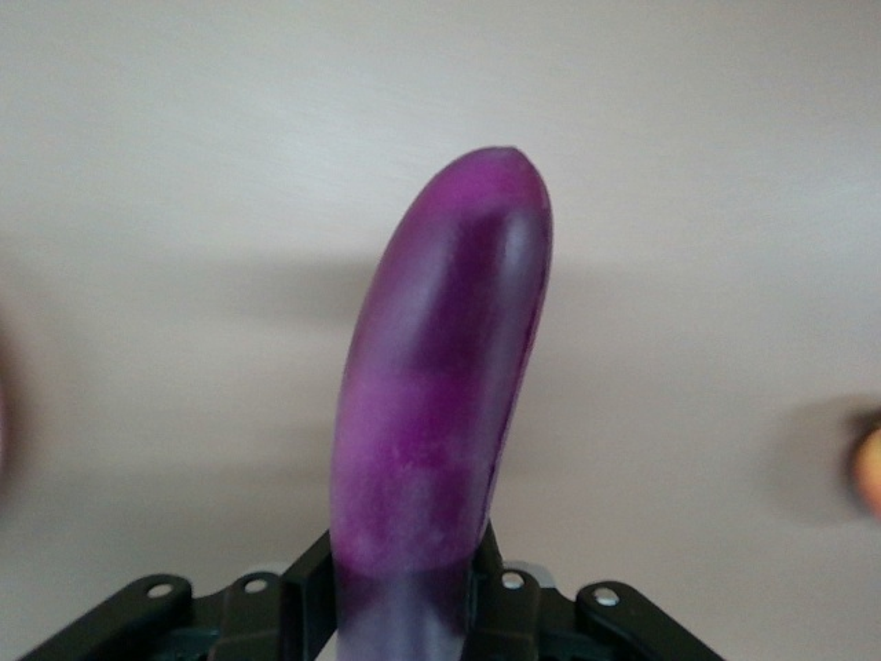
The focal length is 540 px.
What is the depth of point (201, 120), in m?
0.235
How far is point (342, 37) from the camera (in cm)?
23.3
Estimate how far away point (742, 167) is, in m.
0.261
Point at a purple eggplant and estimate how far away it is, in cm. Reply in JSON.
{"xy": [445, 331], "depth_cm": 9.6}
